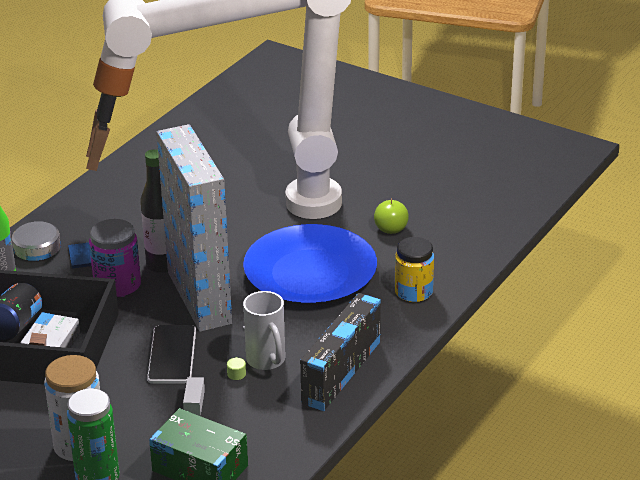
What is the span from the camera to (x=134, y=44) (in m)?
2.898

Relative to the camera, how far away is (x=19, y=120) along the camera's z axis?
471.7cm

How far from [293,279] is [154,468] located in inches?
20.82

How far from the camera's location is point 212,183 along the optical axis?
8.821 feet

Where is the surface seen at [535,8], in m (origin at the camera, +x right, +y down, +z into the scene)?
(0.545, -0.586, 4.238)

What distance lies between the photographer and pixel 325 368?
2630 mm

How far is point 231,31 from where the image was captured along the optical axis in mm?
5133

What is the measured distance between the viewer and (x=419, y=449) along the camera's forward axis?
11.737 ft

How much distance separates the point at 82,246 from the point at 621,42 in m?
2.480

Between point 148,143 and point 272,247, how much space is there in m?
0.461

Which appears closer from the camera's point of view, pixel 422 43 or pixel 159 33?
pixel 159 33

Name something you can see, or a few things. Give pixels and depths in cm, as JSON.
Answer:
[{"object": "can", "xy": [18, 309], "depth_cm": 276.3}]

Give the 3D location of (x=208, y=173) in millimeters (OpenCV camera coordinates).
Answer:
(-180, -107, 2705)

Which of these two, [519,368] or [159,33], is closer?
[159,33]

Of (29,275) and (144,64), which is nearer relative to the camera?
(29,275)

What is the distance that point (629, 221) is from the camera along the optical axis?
4.267 metres

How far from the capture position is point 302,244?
9.967 feet

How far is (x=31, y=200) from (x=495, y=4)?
4.281ft
